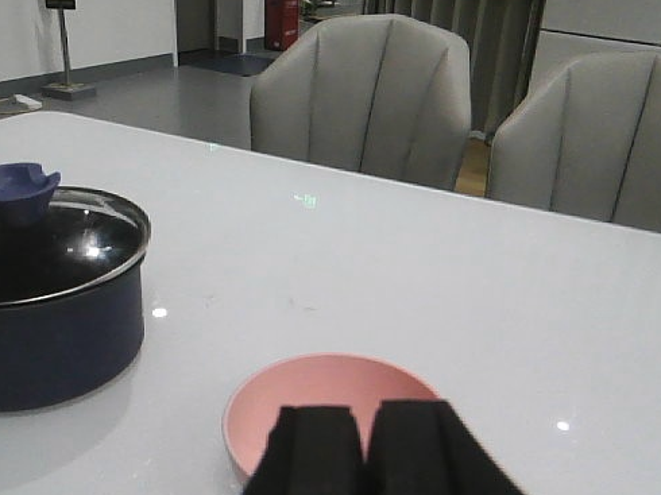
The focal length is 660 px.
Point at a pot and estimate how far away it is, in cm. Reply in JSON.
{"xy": [34, 313], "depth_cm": 42.0}
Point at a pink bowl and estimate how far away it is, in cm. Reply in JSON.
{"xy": [343, 381], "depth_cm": 44.8}
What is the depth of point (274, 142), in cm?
144.1
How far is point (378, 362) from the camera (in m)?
0.45
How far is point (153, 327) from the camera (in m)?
0.56
